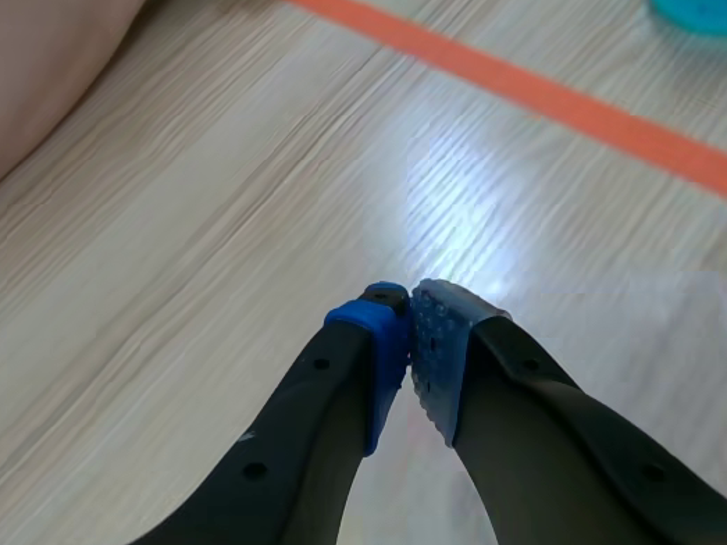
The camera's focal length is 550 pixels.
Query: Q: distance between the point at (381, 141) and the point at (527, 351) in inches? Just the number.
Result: 8.1
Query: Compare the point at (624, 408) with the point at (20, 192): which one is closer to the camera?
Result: point at (624, 408)
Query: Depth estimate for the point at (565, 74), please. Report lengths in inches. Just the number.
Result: 10.5
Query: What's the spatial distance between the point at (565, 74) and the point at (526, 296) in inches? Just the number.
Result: 4.8
